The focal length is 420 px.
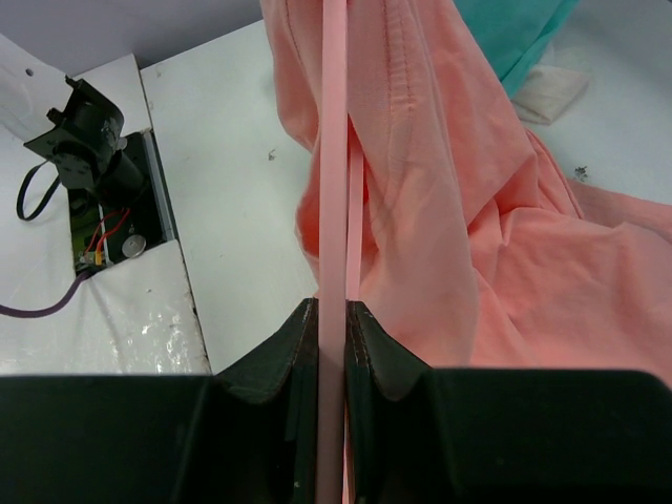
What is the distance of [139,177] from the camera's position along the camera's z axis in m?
0.508

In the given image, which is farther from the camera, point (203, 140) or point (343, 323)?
point (203, 140)

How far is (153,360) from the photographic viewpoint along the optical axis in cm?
42.0

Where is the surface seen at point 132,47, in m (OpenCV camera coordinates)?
(-0.321, -0.326, 0.659)

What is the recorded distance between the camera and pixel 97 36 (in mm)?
627

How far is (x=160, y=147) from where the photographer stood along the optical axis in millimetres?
564

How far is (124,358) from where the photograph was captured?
16.77 inches

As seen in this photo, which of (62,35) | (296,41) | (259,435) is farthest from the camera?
(62,35)

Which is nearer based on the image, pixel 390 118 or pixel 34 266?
pixel 390 118

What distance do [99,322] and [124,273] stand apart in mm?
60

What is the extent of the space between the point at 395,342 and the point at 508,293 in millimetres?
314

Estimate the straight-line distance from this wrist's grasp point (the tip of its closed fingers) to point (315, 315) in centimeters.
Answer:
2.6

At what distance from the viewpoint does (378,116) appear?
16.6 cm

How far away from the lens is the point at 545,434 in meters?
0.030

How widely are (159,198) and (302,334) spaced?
1.552 feet

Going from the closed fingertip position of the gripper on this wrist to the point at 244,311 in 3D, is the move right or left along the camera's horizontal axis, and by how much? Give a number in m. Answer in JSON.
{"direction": "left", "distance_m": 0.092}

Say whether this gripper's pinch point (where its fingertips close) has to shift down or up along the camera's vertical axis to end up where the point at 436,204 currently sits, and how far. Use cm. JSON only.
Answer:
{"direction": "up", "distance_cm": 4.2}

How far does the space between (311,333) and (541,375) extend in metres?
0.078

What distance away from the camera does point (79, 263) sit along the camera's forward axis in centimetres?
49.2

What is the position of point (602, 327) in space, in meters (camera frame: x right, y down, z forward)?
(0.239, 0.068, 0.363)

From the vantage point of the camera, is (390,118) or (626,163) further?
(626,163)

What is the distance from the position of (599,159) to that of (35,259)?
67.1 centimetres

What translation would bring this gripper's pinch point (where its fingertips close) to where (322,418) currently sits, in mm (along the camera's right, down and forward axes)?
(-2, 18, -55)

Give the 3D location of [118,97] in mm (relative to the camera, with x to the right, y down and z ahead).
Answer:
(-327, -234, 625)

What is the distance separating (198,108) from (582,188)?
498mm

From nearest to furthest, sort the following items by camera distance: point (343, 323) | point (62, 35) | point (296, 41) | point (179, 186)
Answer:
point (343, 323) < point (296, 41) < point (179, 186) < point (62, 35)

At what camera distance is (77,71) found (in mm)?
657
